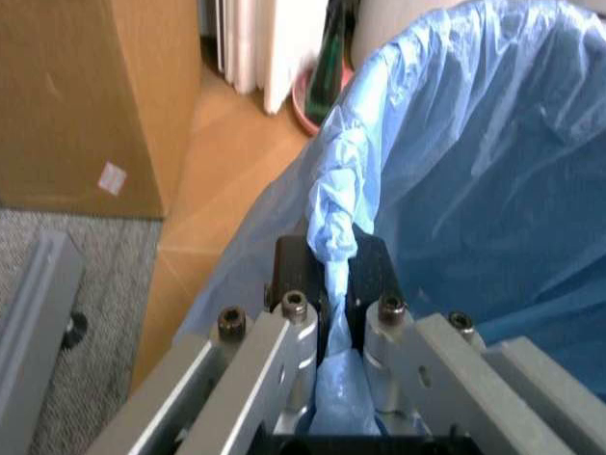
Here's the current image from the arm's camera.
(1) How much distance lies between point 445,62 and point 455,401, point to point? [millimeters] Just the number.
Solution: 131
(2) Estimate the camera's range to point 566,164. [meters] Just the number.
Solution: 0.187
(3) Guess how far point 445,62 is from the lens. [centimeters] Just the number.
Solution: 15.4
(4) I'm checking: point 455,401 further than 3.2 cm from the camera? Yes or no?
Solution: yes
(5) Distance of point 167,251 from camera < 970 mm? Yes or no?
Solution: yes
